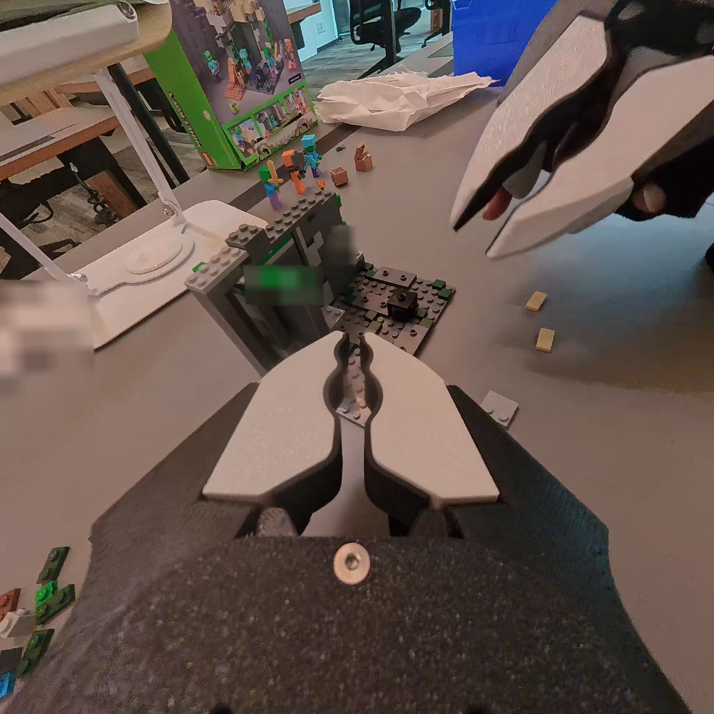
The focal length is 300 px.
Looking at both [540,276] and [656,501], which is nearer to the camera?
[656,501]

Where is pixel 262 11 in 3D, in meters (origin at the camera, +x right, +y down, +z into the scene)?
(-0.129, -0.470, 0.407)

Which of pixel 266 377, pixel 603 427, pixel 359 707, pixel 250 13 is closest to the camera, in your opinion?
pixel 359 707

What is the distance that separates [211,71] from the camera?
38.2 cm

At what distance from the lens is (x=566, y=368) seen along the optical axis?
0.578 feet

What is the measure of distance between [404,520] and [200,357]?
21.7cm

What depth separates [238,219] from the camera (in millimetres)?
357

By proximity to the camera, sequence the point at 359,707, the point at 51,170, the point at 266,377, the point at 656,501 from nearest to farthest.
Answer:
the point at 359,707
the point at 266,377
the point at 656,501
the point at 51,170

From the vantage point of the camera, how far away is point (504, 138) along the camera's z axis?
0.140 meters

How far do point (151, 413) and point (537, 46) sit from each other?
30.2 cm

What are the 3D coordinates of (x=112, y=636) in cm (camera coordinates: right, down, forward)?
(-3.3, 3.8, 4.1)

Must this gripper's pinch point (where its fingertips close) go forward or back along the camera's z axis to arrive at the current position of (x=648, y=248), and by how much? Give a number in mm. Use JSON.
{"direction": "forward", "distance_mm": 75}

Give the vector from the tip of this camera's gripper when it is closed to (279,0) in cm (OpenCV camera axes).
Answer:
(-10.7, -49.3, 27.8)

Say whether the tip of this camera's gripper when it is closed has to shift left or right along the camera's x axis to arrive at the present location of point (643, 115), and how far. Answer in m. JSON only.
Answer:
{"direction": "right", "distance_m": 0.110}

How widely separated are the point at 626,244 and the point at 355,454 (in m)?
0.252

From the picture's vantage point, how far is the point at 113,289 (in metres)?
0.315

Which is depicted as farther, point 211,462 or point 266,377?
point 266,377

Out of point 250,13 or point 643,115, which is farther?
point 250,13

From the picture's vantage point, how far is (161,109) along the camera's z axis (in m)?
1.293

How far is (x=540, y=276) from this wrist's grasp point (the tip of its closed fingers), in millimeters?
166

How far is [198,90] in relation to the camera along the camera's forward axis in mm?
384

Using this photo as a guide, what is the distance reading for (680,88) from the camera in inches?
4.26

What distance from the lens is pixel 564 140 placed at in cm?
15.3

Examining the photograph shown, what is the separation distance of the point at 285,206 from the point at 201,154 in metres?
0.236

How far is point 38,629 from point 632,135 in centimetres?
34.2

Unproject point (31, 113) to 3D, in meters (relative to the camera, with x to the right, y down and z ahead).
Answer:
(-1.899, -1.422, 1.747)

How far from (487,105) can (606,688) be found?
593 mm
